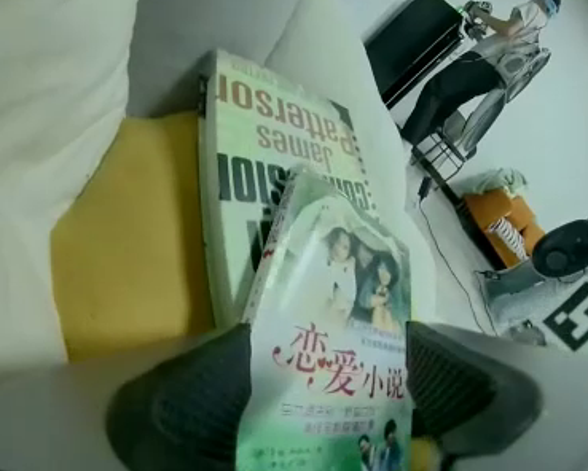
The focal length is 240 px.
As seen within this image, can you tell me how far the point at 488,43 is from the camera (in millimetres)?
791

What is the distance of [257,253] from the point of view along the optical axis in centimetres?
14.0

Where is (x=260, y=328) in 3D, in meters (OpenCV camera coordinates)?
(-0.018, 0.049, 0.125)

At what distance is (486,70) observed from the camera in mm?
849

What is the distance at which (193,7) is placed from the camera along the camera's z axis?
122mm

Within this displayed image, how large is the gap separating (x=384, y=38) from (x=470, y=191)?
5.506ft

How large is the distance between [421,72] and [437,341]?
2088mm

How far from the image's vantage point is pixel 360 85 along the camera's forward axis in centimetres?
27.7

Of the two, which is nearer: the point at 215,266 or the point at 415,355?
the point at 415,355

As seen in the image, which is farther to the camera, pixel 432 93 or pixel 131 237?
pixel 432 93

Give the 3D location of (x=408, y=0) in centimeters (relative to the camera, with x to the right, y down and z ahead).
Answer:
(70.3, -152.4, 99.9)

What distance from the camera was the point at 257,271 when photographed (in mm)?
134

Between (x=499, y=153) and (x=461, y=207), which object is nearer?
(x=499, y=153)

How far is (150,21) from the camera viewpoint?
0.362ft

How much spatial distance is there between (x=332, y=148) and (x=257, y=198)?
4.14 inches

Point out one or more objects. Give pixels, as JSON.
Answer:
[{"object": "paperback", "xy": [330, 369]}]

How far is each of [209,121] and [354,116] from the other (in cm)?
20.4

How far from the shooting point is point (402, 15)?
1.094 m
